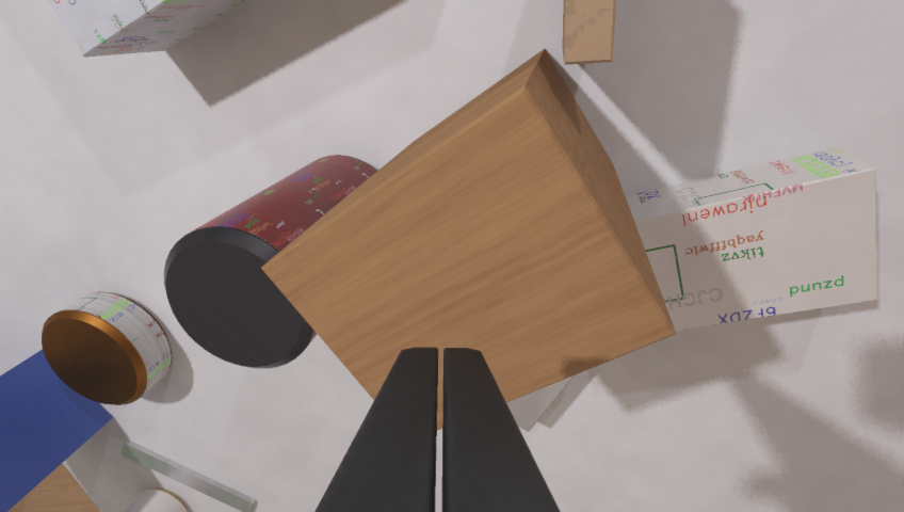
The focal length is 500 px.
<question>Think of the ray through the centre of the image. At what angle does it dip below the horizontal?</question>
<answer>62°.</answer>
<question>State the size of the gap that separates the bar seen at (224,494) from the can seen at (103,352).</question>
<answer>3.2 inches.</answer>
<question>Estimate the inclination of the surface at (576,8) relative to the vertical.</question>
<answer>90°.</answer>
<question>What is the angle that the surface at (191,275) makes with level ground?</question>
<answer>0°.</answer>
